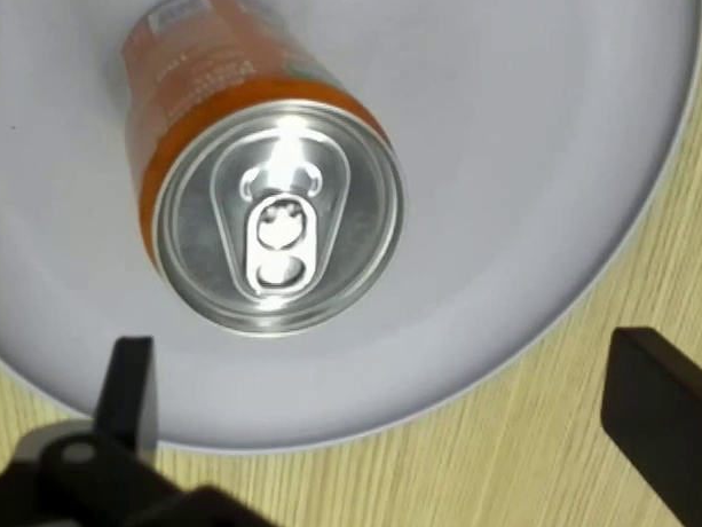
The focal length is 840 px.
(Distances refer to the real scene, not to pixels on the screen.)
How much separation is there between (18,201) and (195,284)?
0.370ft

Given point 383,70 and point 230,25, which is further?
point 383,70

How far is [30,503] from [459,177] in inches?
9.03

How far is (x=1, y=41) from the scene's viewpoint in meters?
0.231

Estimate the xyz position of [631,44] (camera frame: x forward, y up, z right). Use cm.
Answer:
(30.0, 7.4, 9.3)

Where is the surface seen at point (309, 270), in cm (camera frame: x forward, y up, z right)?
(18.0, -0.2, -0.9)

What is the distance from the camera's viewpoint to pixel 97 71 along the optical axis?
24.6cm

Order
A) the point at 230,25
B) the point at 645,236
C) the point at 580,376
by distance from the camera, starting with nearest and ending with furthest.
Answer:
the point at 230,25 < the point at 645,236 < the point at 580,376

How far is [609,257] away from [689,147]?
5.1 cm

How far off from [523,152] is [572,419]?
146mm

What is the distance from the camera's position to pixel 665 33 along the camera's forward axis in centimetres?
30.0

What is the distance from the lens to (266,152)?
0.165 m

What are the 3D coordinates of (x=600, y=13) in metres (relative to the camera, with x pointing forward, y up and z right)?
(0.292, 0.082, 0.081)

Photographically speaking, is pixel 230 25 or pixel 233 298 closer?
pixel 233 298

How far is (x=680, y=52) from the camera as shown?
11.95 inches

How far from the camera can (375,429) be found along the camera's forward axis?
34.3 centimetres

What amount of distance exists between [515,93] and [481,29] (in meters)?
0.028

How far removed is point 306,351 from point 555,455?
0.149 meters

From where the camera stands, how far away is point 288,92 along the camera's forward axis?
0.163 metres

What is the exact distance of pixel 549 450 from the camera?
0.404m

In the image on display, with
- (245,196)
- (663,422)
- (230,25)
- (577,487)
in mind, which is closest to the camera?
(663,422)

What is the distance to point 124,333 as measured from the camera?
0.961 ft

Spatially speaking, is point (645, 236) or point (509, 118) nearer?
point (509, 118)
